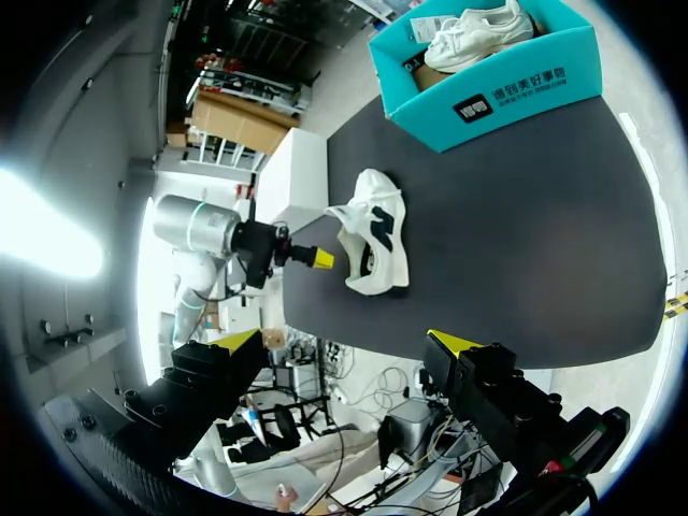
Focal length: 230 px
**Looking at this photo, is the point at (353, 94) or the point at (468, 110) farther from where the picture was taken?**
point at (353, 94)

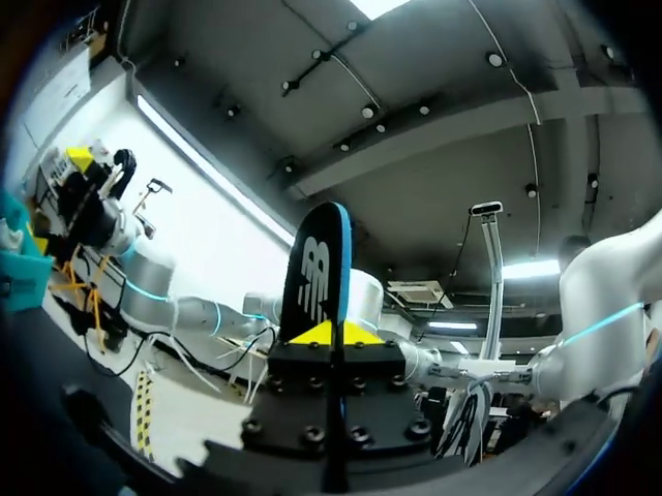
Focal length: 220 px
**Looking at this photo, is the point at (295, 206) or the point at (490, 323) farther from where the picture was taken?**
point at (295, 206)

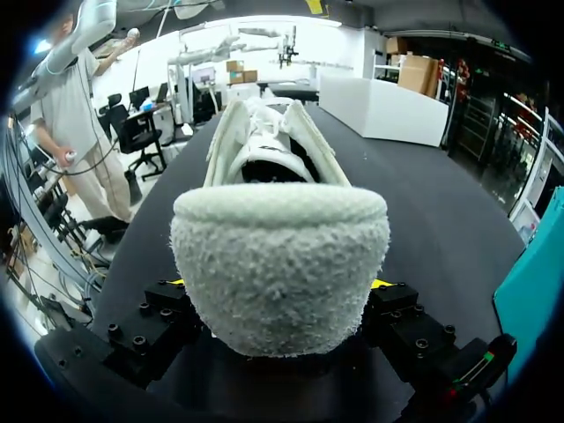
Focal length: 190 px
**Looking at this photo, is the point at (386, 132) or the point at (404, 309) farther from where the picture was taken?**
point at (386, 132)

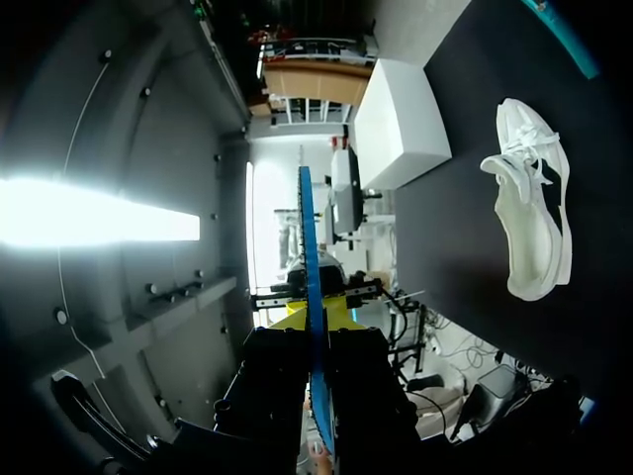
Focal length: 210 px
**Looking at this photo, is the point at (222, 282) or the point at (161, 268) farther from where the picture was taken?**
point at (222, 282)

